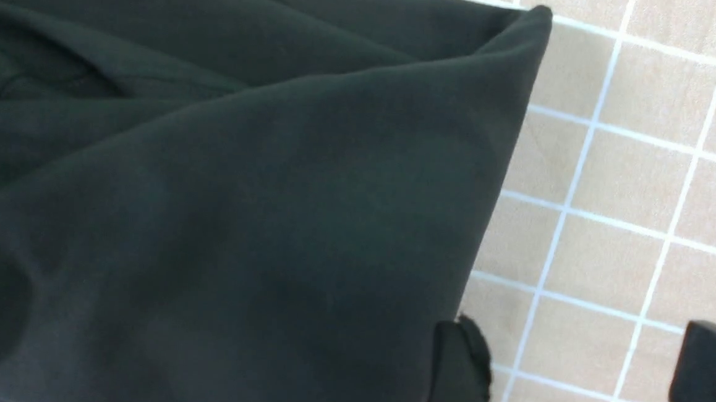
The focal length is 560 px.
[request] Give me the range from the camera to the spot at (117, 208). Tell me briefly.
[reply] It's roughly 0.230 m from the lens.
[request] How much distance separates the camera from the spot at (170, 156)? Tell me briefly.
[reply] Depth: 0.229 m.
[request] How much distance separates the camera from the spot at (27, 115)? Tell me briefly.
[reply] Around 0.238 m.
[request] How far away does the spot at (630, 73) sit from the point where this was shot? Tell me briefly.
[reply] That's 0.248 m.
